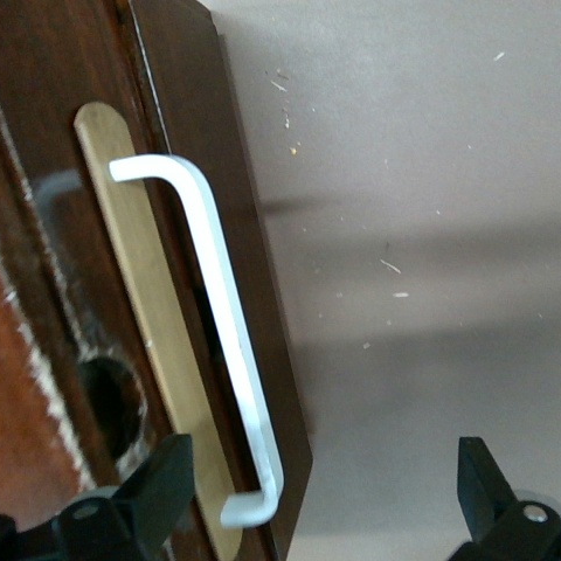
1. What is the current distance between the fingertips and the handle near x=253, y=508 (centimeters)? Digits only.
6.6
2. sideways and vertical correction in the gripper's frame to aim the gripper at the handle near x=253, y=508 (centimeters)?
left: 3.3; down: 4.3
